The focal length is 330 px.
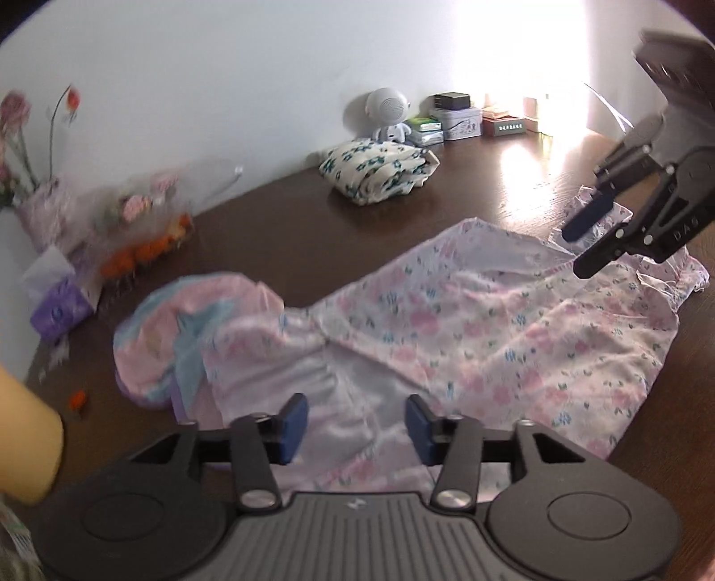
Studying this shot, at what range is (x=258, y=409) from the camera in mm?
243

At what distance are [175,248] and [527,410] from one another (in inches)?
21.92

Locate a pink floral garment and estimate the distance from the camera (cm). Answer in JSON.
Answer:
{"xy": [469, 331], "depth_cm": 27.1}

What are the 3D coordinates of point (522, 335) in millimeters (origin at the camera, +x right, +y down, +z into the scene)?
(133, 13, 246)

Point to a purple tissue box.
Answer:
(58,309)

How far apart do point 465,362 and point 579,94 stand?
1016mm

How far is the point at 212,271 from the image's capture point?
0.426m

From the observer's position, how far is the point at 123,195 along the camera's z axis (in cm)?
33.9

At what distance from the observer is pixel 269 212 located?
1.670 feet

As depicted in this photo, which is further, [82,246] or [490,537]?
[82,246]

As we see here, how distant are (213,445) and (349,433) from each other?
14.4 cm

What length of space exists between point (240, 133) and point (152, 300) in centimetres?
37.2

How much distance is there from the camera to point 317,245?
412 millimetres

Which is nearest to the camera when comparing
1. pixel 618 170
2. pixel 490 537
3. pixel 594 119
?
pixel 490 537

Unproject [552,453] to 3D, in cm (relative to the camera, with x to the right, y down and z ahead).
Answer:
(5.2, 3.6, 7.3)

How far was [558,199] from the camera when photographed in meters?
0.396

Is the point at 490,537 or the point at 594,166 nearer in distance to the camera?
the point at 490,537

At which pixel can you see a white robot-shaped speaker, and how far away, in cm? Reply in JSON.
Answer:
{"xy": [389, 114], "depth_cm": 54.6}

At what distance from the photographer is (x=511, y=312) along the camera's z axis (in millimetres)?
274

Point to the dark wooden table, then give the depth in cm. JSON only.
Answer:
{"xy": [268, 233], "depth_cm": 46.1}

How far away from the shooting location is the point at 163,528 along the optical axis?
1.68 inches
